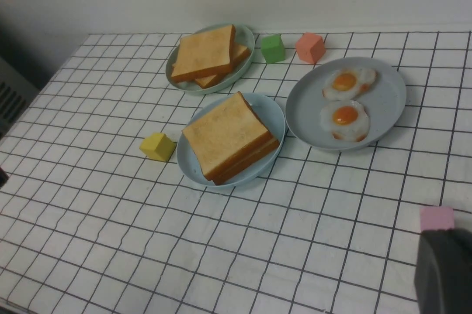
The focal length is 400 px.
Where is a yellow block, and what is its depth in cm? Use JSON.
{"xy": [157, 146], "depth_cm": 64.5}
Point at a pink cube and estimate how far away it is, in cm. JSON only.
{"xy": [310, 46], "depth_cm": 67.7}
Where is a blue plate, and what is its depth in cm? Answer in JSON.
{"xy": [268, 110], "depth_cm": 66.0}
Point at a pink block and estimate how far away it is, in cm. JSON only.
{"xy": [437, 216], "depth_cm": 44.8}
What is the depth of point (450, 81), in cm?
59.6
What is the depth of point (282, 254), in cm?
51.6
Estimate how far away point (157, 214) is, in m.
0.61
